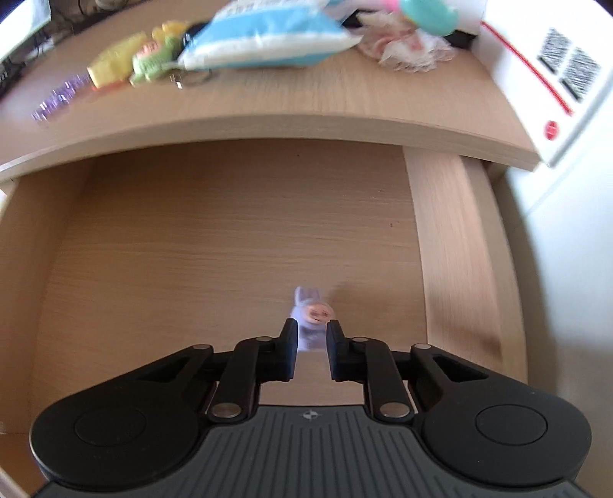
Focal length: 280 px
Say the depth of the blue packet. [cm] Reply in plain English.

Roughly 10.5 centimeters from the viewpoint.

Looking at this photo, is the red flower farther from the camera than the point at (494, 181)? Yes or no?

This photo doesn't show any red flower.

At which pixel can you see the drawer floor, and how far away, in cm?

(214, 249), 22.5 centimeters

